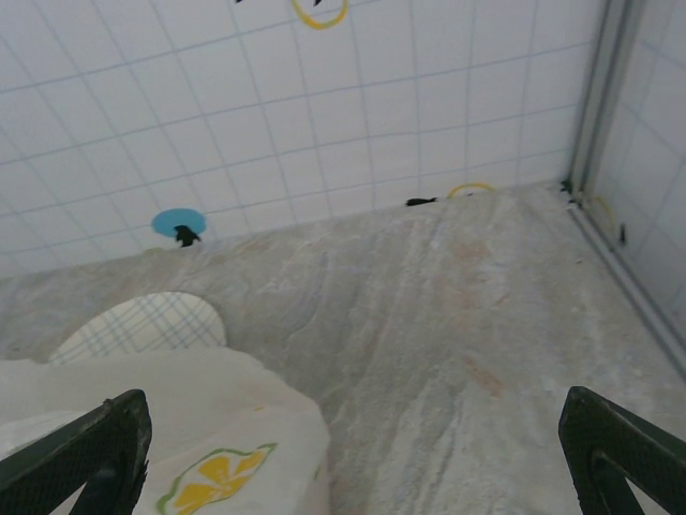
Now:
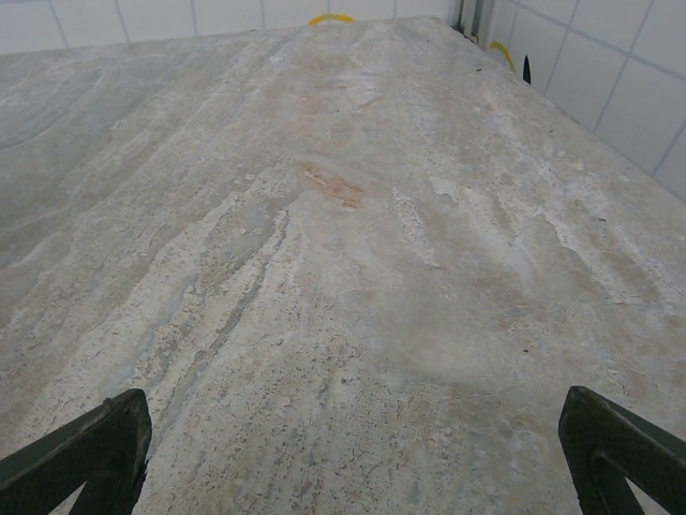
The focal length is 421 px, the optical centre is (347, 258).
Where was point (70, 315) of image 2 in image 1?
[368, 456]
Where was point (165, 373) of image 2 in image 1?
[418, 494]
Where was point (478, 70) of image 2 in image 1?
[578, 262]
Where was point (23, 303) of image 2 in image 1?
[345, 445]
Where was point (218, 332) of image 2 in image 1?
[437, 474]
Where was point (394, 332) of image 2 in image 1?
[520, 484]
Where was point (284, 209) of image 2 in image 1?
[459, 395]
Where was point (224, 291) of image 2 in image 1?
[437, 451]
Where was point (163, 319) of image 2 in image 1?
[411, 463]
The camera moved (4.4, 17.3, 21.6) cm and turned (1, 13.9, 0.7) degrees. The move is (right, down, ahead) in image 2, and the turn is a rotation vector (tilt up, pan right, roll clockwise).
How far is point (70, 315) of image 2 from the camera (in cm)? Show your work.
In image 1: (368, 456)
Lens distortion: small
With the camera's turn undone = (368, 456) rotated by (-1, -13.9, -0.7) degrees = (267, 469)
Disparity in x = 267 - 70 = 197 px
Pixels from centre = 267 - 347 = -80 px
Depth = (focal length · move right - pixels from centre · move ahead) / disparity = (421 · 4.4 - (-80) · 21.6) / 197 = (1852.4 - (-1728)) / 197 = 3580.4 / 197 = 18.2 cm
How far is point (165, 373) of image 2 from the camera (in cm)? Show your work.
In image 1: (418, 494)
Lens distortion: small
With the camera's turn undone = (418, 494) rotated by (-1, -13.9, -0.7) degrees = (318, 501)
Disparity in x = 318 - 165 = 153 px
Pixels from centre = 318 - 347 = -29 px
Depth = (focal length · move right - pixels from centre · move ahead) / disparity = (421 · 4.4 - (-29) · 21.6) / 153 = (1852.4 - (-626.4)) / 153 = 2478.8 / 153 = 16.2 cm
